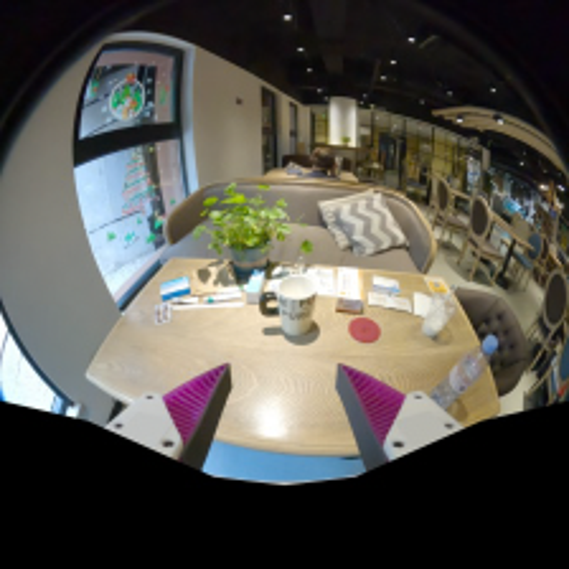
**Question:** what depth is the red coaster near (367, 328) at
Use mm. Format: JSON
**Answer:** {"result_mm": 562}

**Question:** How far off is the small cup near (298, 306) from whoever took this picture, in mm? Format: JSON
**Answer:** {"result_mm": 481}

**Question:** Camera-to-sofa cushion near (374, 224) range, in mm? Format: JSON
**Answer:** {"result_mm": 1316}

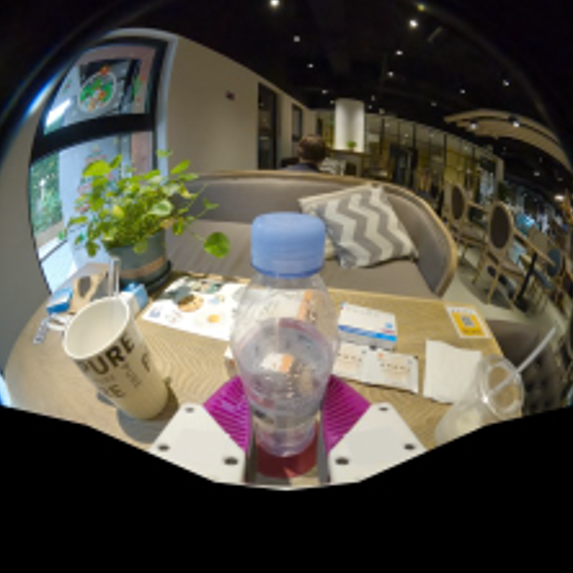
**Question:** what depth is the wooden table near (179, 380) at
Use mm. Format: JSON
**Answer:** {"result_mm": 255}

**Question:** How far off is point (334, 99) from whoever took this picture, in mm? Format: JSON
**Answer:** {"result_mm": 3904}

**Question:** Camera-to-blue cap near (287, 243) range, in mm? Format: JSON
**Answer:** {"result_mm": 73}

